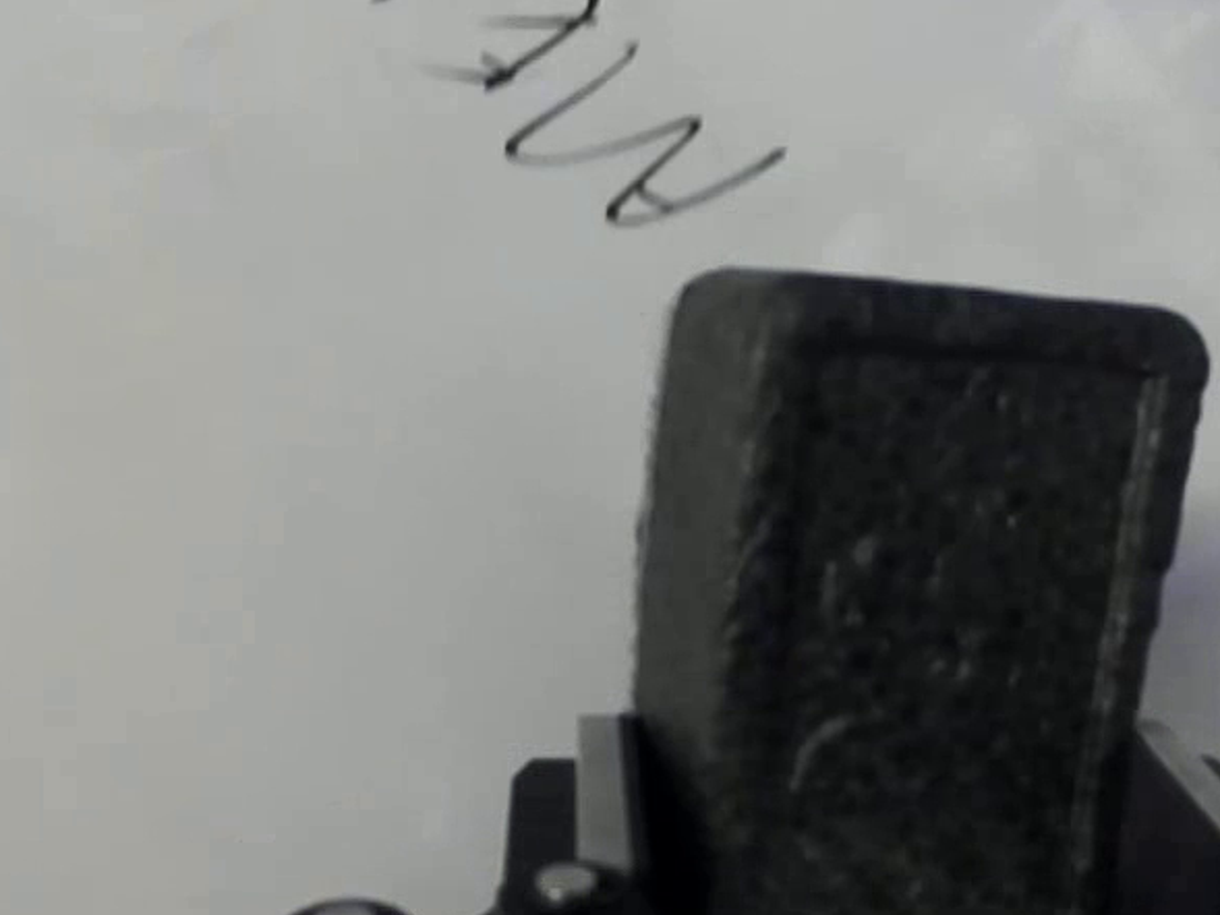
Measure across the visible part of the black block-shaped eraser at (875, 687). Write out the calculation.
Physical size ≈ 5.0 cm
Edge pixels: (636, 652), (1128, 724)
Apparent size = √((1128 − 636)² + (724 − 652)²) = 497 px
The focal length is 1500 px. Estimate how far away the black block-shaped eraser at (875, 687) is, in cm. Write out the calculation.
Depth = focal length × physical size ÷ apparent size = 1500 × 5.0 ÷ 497 = 15.1 cm
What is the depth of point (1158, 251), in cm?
27.6
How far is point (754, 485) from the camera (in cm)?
14.0
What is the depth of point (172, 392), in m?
0.205
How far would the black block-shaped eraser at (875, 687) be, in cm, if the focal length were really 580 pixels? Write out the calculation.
Depth = focal length × physical size ÷ apparent size = 580 × 5.0 ÷ 497 = 5.8 cm
